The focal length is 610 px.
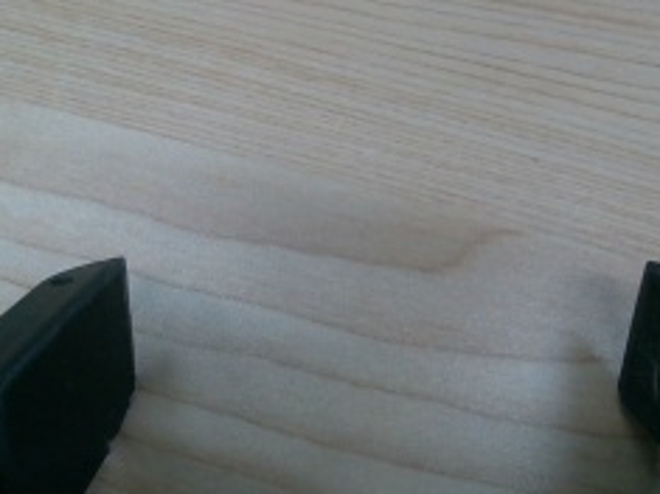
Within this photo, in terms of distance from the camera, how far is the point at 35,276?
0.109 m

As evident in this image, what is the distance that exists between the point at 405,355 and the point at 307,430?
0.021 m

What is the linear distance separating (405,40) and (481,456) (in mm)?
91

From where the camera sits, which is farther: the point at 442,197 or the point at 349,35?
the point at 349,35

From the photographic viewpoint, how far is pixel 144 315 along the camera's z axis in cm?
10.6

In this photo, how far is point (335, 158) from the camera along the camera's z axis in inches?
4.84

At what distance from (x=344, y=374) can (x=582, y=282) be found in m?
0.046

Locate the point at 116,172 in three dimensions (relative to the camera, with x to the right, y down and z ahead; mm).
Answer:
(-42, -15, 121)

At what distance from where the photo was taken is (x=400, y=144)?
0.410ft

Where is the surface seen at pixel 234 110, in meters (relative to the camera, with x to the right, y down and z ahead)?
(-0.020, -0.028, 0.129)

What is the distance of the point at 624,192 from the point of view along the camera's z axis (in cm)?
12.0

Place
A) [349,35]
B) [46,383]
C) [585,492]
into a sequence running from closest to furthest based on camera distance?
[46,383] < [585,492] < [349,35]

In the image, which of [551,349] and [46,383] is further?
[551,349]

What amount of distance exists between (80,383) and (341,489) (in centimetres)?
4.3

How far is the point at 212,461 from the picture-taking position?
9.4cm

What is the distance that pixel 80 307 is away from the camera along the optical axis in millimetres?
76

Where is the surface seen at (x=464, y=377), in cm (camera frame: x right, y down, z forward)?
(2.2, 2.2, 10.2)

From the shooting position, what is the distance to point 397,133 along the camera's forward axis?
0.415ft

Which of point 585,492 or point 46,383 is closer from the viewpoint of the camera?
point 46,383

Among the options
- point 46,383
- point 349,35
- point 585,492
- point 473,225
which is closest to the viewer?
point 46,383

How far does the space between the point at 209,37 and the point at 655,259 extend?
0.104 metres

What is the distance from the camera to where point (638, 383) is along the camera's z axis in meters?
0.094
